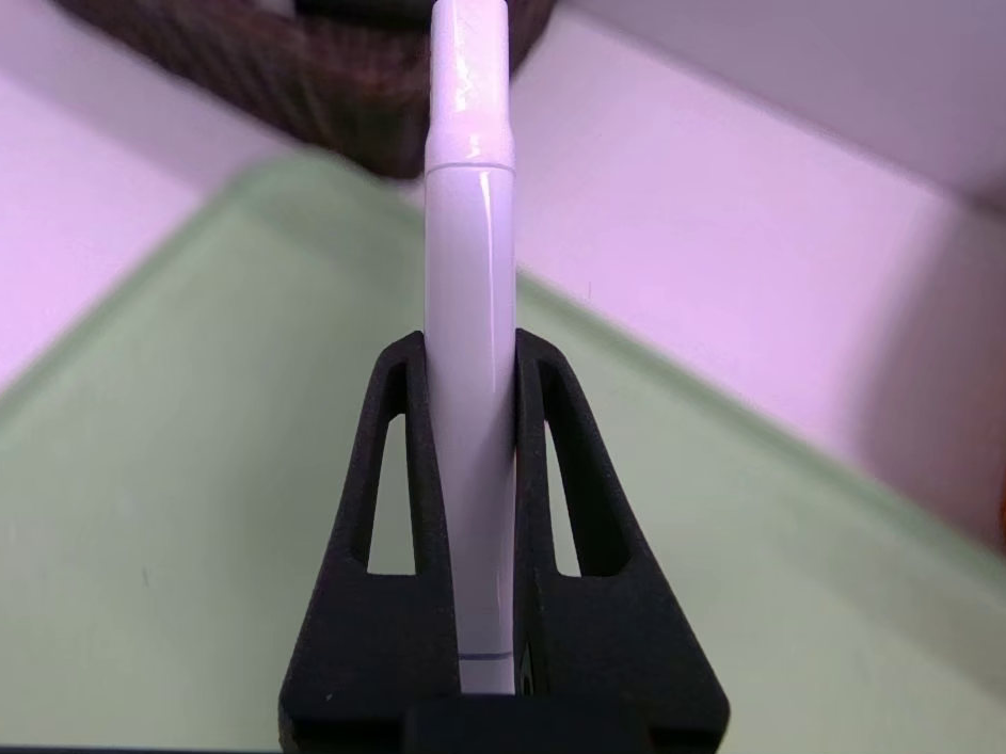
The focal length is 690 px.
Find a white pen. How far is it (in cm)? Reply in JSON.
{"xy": [469, 319], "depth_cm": 11.7}
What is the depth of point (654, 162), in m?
0.328
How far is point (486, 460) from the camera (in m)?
0.117
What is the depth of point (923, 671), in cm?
23.1
